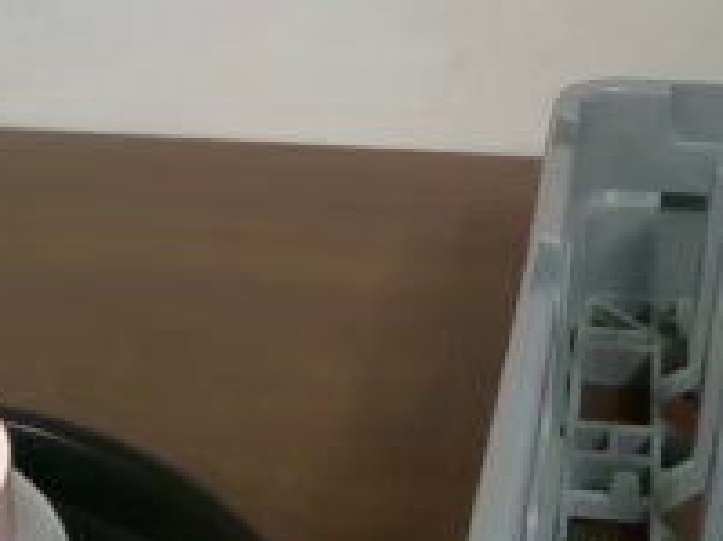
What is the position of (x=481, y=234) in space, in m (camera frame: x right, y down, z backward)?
(0.057, -0.017, -0.548)

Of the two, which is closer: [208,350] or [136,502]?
[136,502]

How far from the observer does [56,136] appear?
25.96 inches

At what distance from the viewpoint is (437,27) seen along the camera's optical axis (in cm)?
59.7

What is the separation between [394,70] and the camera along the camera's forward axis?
24.13 inches

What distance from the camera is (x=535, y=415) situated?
0.804 feet

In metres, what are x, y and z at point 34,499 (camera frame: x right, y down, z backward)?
(-0.092, 0.065, -0.338)

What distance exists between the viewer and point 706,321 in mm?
399

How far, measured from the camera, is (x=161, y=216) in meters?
0.57

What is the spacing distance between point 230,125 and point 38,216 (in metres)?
0.12

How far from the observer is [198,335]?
477 millimetres

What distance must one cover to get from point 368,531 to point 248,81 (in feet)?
1.06

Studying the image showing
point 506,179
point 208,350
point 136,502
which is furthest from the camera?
point 506,179

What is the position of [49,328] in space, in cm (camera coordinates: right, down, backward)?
(-12.5, 2.4, -48.4)

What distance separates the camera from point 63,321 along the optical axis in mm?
489

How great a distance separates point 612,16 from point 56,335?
1.001ft

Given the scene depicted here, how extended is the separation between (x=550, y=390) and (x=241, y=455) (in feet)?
0.54

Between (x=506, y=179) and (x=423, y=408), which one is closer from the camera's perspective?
(x=423, y=408)

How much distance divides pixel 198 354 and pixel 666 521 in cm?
19.7

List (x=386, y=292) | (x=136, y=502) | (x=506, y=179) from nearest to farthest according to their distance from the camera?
(x=136, y=502) < (x=386, y=292) < (x=506, y=179)

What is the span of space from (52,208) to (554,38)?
261mm

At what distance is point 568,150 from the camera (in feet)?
1.20

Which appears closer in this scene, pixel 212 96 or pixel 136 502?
pixel 136 502
